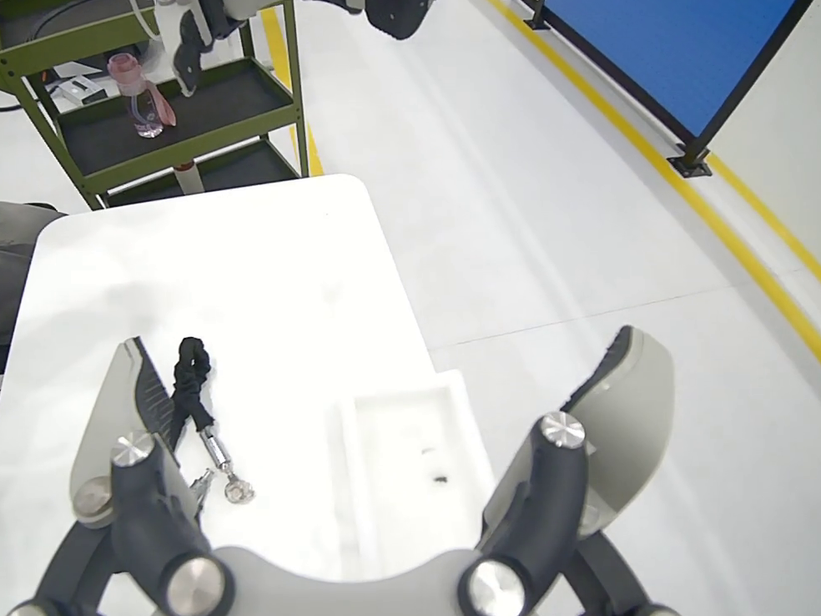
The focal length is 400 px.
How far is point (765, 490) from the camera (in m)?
1.06
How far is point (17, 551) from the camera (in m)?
0.42
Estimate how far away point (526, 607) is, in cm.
5.5
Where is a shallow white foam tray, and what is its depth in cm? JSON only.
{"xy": [419, 468], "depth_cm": 47.6}
